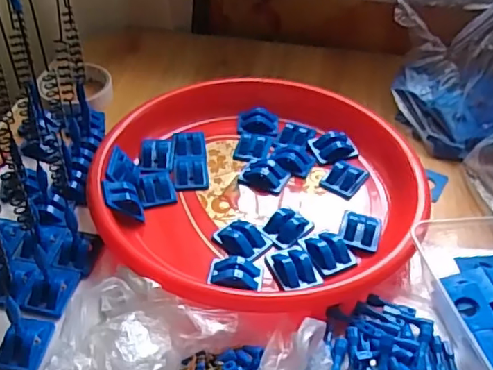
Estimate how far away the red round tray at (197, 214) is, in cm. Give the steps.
Endpoints: (86, 194), (430, 194)
Actual size: about 31.9 cm
Apparent size = 430 - 86 = 344 px
Focal length: about 550 px
Depth = focal length * actual size / apparent size = 550 * 31.9 / 344 = 51.0 cm
